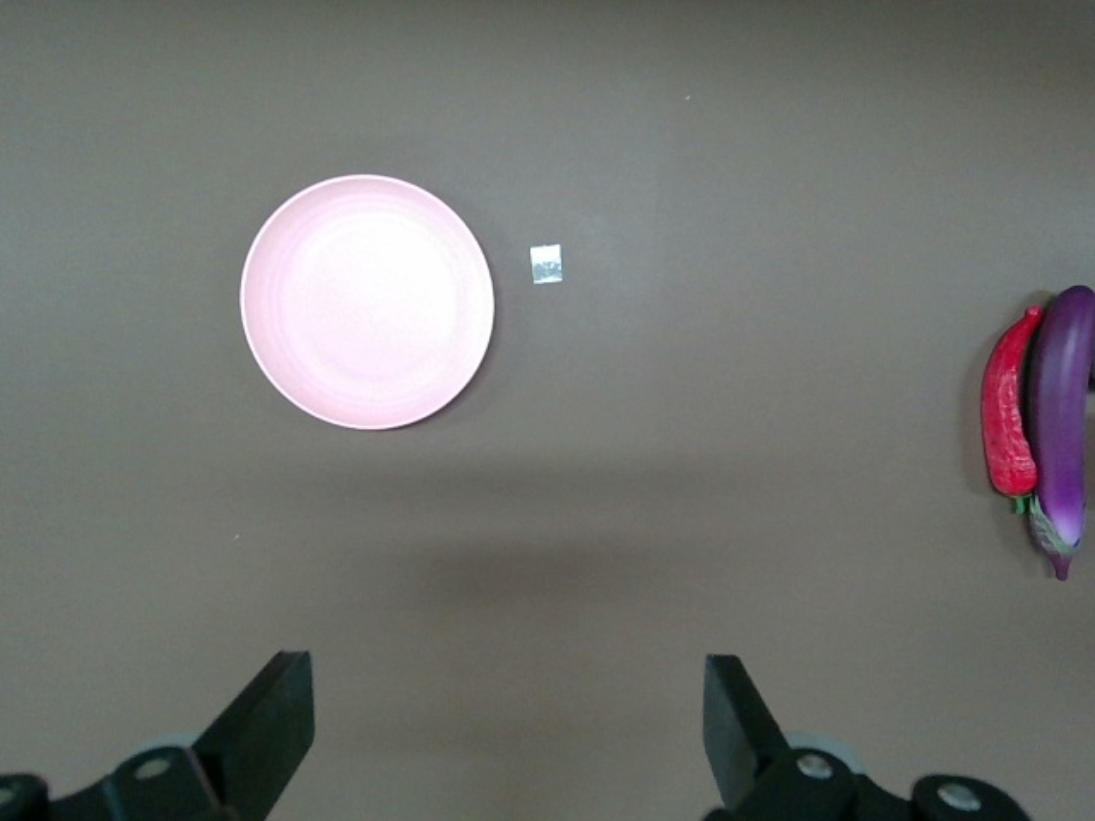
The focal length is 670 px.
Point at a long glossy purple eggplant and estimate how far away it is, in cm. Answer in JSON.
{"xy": [1063, 351], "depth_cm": 53.0}
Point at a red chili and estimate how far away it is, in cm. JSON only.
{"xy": [1013, 471], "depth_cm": 55.2}
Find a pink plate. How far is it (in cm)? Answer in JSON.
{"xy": [366, 295], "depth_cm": 53.7}
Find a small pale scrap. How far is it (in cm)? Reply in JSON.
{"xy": [544, 257], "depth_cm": 54.3}
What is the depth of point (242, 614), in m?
0.57
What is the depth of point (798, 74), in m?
0.53
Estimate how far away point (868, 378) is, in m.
0.56
